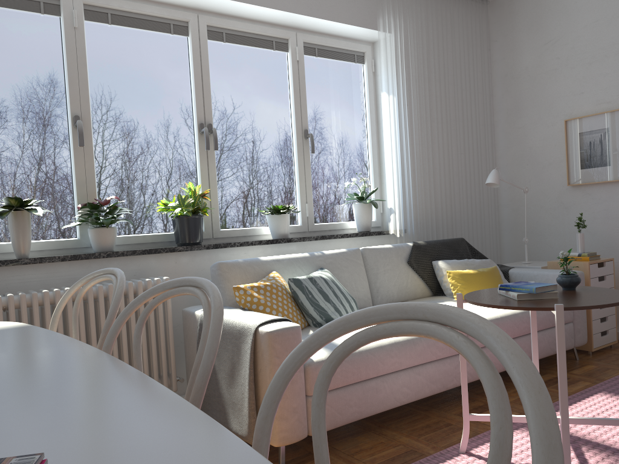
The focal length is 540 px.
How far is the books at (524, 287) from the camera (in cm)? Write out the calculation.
Edges: (499, 285), (557, 288)
True size ≈ 23.3 cm
Size in pixels = √((557 − 499)² + (288 − 285)²) = 58 px
Depth = focal length × true size / size in pixels = 540 × 23.3 / 58 = 216.9 cm
